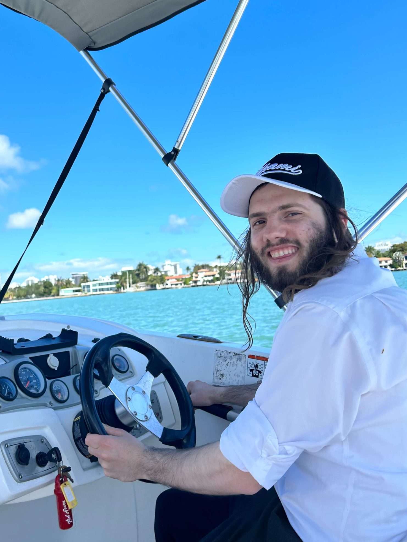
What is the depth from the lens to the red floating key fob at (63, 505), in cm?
141.8
